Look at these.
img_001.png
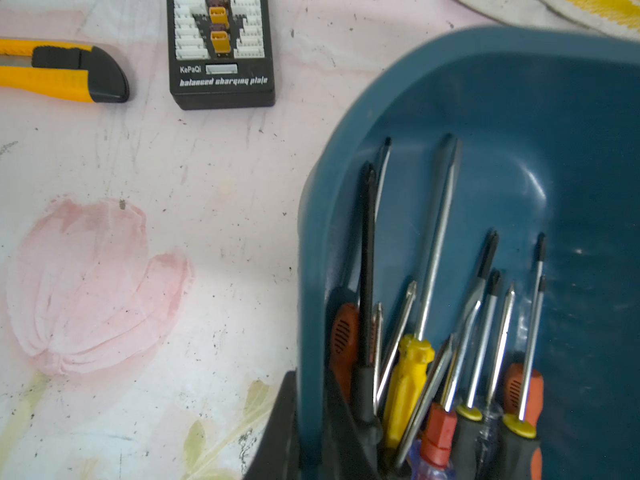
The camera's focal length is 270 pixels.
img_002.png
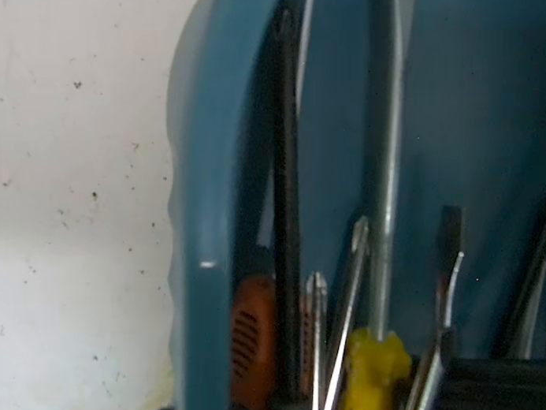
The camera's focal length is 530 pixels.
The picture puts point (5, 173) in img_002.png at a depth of 0.17 m.
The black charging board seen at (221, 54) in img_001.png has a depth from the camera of 0.18 m.
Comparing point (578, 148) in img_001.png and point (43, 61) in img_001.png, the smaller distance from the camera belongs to point (578, 148) in img_001.png.
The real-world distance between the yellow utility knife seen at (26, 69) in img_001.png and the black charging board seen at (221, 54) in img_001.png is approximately 0.13 m.
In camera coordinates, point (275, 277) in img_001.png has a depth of 0.19 m.
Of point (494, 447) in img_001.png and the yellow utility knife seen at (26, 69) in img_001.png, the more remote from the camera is the yellow utility knife seen at (26, 69) in img_001.png.
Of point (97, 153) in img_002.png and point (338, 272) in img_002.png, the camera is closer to point (338, 272) in img_002.png.
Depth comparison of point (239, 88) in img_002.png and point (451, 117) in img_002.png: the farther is point (451, 117) in img_002.png.
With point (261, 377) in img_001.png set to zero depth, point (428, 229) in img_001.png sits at -0.04 m.
